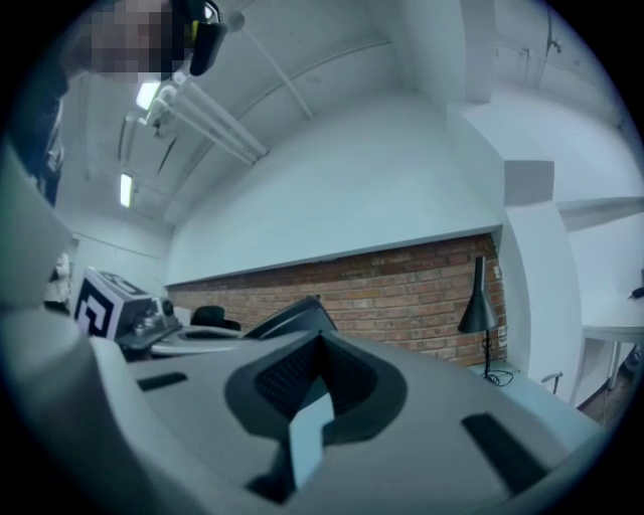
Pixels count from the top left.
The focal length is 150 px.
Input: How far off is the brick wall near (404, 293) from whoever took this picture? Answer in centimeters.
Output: 71.0 cm
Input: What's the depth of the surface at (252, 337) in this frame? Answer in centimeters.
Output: 12.8 cm
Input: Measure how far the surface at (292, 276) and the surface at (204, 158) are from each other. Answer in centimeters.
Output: 222.4 cm
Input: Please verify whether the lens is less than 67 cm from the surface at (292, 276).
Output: Nope
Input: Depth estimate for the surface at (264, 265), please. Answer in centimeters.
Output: 100.7 cm
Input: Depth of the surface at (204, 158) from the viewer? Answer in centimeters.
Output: 159.9 cm
